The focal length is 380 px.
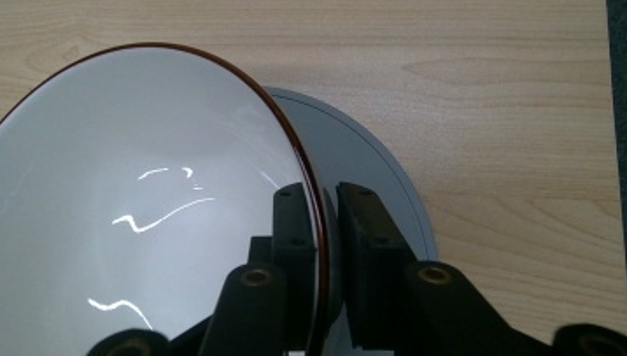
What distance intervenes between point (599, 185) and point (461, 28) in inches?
3.40

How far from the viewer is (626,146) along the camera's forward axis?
0.905 m

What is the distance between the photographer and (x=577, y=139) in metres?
0.163

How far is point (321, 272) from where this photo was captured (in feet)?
0.253

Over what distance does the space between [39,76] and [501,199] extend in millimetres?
222

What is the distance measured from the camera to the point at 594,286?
0.499ft

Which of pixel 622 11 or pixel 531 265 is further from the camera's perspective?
pixel 622 11

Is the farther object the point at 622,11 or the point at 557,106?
the point at 622,11

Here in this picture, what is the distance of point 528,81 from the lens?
169mm

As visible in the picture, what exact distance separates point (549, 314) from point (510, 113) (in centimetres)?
8.2

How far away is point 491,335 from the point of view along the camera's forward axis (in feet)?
0.184

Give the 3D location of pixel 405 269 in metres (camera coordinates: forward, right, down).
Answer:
(0.073, 0.017, 0.017)

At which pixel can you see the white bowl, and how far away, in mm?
(112, 232), 161 mm

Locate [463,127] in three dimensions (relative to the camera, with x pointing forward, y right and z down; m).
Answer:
(0.166, 0.063, -0.022)

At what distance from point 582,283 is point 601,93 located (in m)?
0.079

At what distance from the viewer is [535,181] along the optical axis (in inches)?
6.33

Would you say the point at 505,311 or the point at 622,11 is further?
the point at 622,11

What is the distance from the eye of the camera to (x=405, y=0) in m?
0.179
